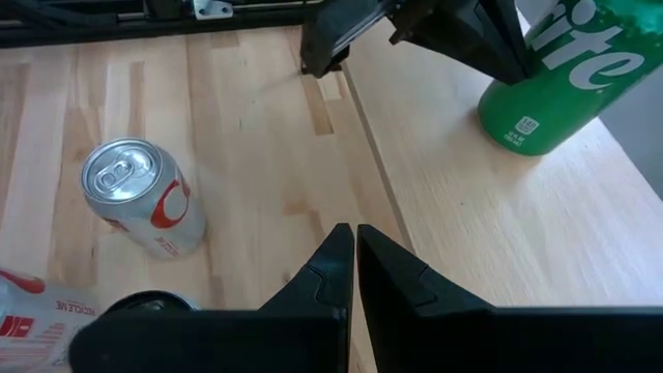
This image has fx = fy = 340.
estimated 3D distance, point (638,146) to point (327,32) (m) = 2.041
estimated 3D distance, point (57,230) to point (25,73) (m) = 0.227
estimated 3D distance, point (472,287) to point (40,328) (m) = 0.282
